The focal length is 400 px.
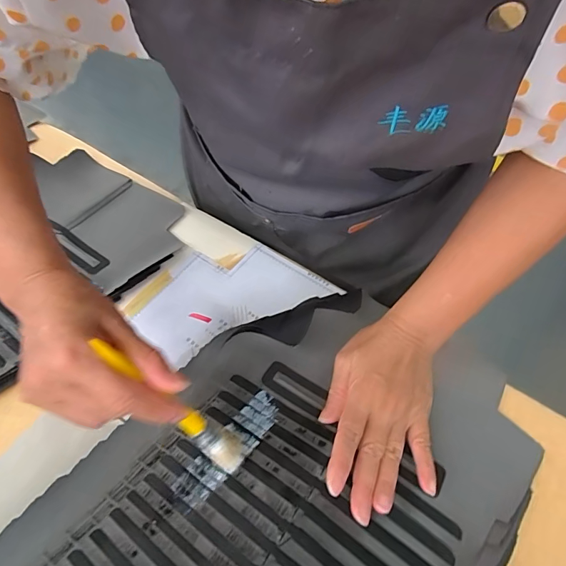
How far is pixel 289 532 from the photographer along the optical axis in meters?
0.317

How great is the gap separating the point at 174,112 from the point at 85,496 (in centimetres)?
56.0

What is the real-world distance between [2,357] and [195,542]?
26.4cm

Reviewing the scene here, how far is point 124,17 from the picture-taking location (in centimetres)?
25.8

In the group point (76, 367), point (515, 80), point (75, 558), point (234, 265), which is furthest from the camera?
point (234, 265)

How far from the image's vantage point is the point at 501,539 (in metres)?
0.327

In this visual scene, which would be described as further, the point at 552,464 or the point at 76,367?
the point at 552,464

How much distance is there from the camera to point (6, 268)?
10.69 inches

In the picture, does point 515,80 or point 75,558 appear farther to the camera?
point 75,558

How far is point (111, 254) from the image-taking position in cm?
47.9

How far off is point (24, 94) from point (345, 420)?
39.5 cm

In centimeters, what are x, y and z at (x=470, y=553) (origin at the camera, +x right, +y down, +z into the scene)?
(14.1, 20.4, 32.3)

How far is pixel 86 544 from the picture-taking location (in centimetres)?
31.5

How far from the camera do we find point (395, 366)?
0.370 m

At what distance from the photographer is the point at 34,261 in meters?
0.269

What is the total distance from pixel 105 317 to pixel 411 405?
26.6 centimetres

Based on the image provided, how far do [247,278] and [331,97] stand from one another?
281mm

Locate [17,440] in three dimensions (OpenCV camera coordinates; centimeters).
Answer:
(-24.4, 14.4, 36.3)

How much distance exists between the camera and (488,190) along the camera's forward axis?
33.0 centimetres

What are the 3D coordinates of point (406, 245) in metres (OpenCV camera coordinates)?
(0.163, -0.052, 0.542)

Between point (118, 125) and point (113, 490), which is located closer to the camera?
point (113, 490)

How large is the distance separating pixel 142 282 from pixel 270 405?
0.677ft

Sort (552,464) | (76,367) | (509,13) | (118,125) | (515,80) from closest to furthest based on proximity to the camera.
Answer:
(509,13)
(515,80)
(76,367)
(552,464)
(118,125)
